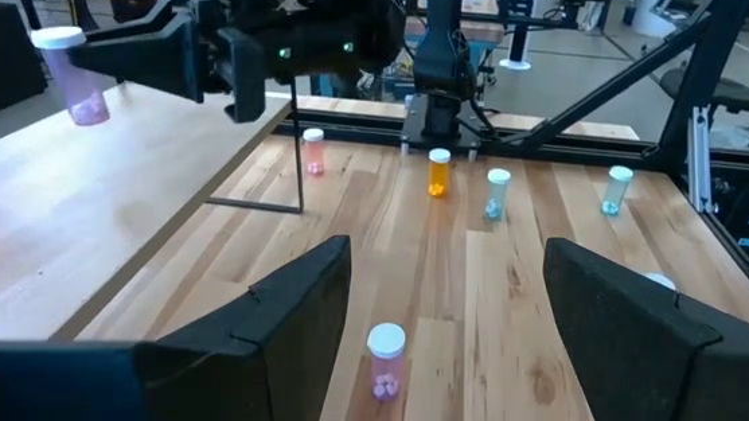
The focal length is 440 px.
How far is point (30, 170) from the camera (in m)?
0.323
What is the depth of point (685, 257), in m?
0.512
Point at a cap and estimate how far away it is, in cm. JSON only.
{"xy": [439, 154], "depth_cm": 58.4}
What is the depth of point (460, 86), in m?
0.650
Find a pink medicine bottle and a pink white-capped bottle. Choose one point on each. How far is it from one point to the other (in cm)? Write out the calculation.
Pink medicine bottle: pixel (313, 133), depth ≈ 61.6 cm
Pink white-capped bottle: pixel (385, 340), depth ≈ 31.7 cm
Offset in the image plane ≈ 22.1 cm
Depth offset = 61.6 - 31.7 = 29.9 cm
Total distance = √(offset in the image plane² + depth offset²) = √(22.1² + 29.9²) = 37.2 cm
